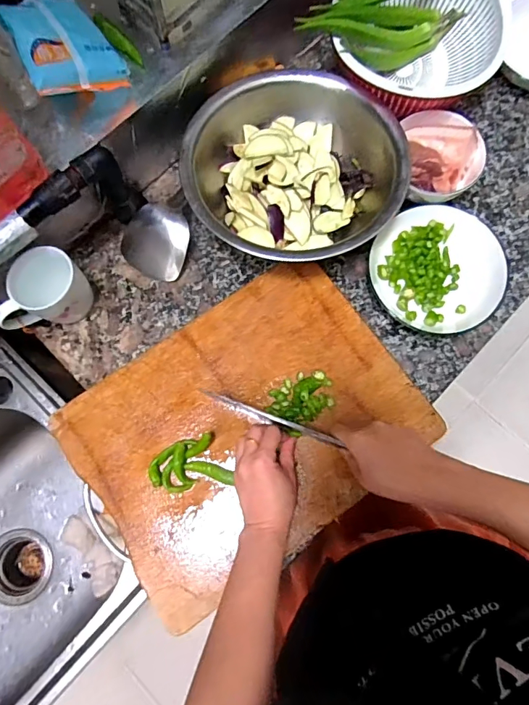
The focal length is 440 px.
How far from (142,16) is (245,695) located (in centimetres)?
68.5

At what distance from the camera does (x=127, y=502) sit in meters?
0.511

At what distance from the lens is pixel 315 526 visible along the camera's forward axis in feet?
1.639

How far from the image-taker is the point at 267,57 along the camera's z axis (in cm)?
63.7

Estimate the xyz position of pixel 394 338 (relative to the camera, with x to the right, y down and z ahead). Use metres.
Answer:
(0.169, -0.018, 0.570)

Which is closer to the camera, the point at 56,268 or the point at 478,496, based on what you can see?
the point at 478,496

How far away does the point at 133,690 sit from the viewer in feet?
3.793

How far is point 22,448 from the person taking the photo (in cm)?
71.5

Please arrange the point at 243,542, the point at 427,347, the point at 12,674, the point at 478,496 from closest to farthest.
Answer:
the point at 478,496, the point at 243,542, the point at 427,347, the point at 12,674

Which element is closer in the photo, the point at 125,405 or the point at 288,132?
the point at 125,405

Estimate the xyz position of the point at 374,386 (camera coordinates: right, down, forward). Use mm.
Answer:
(134, 42, 534)

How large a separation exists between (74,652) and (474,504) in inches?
18.70

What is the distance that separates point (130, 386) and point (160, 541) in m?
0.184

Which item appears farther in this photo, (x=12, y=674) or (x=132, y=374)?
(x=12, y=674)

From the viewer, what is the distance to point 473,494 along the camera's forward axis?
362mm

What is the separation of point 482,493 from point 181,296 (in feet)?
1.362

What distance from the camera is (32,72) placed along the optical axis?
0.447 metres

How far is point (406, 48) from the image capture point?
0.616 meters

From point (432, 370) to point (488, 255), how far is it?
6.42 inches

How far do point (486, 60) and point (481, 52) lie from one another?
0.058ft

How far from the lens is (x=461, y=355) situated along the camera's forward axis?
563 millimetres

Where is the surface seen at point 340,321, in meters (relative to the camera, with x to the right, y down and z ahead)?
(0.097, -0.040, 0.555)

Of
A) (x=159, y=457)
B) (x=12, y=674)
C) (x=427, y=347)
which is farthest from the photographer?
(x=12, y=674)
